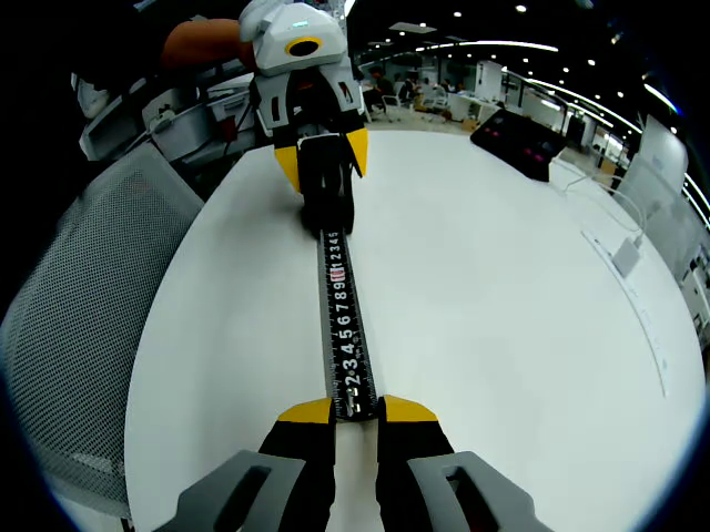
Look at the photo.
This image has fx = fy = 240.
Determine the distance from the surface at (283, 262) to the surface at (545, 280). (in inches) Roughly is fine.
10
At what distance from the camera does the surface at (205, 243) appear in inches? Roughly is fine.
9
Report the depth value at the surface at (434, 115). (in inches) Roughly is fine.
131
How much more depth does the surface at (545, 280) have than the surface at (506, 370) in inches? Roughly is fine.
2
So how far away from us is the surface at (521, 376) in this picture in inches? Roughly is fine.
5
